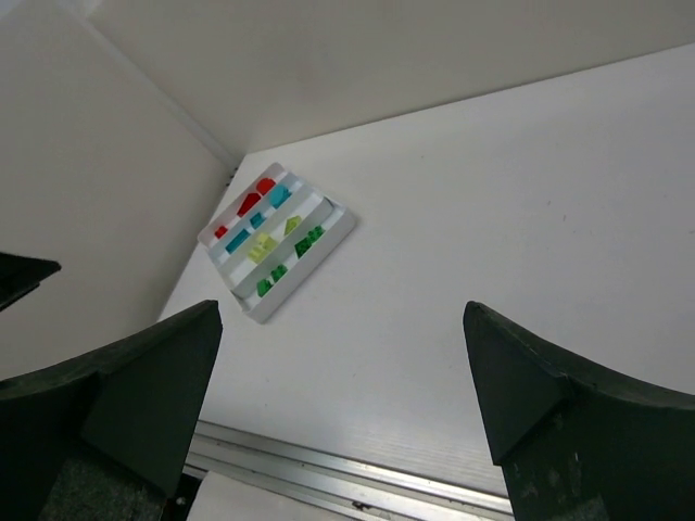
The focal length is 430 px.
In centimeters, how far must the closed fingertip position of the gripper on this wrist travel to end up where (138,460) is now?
7.4

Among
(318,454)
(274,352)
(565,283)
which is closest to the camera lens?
(565,283)

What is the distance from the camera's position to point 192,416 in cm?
12.6

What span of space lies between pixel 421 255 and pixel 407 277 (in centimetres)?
4.4

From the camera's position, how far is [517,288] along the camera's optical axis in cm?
57.9

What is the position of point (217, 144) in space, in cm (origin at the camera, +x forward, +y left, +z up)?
(119.2, 39.1, 31.6)

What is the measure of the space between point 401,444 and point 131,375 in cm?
50.5

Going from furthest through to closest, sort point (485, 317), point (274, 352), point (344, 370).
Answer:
point (274, 352) > point (344, 370) > point (485, 317)

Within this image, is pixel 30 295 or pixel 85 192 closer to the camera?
pixel 30 295

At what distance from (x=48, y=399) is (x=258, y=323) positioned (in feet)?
2.43

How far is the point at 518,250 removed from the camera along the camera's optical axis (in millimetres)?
610

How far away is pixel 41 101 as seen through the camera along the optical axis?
2.771 feet

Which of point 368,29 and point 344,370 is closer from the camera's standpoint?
point 344,370

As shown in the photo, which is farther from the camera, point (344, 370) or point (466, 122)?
point (466, 122)

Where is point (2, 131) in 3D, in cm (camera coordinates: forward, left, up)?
(78.9, 66.3, 23.5)

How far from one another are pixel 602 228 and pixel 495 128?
0.29 m

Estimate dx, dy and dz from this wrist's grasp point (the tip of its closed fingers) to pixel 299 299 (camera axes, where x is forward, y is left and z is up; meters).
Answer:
(0.623, 0.099, -0.056)

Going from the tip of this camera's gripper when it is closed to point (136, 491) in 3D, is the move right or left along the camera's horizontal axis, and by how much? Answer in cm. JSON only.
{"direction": "left", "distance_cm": 4.3}

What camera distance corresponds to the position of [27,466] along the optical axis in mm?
64

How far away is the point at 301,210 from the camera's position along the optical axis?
919 mm

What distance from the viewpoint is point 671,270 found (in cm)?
49.4

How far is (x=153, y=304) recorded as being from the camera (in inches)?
39.70

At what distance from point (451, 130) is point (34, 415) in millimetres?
843

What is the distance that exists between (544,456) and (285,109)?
1031mm

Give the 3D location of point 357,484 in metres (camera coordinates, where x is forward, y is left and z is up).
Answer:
(0.539, -0.001, -0.289)

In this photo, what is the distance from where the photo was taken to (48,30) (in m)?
0.86

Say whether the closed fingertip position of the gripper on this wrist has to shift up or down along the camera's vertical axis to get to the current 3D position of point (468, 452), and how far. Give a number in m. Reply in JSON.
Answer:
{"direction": "down", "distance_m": 0.208}
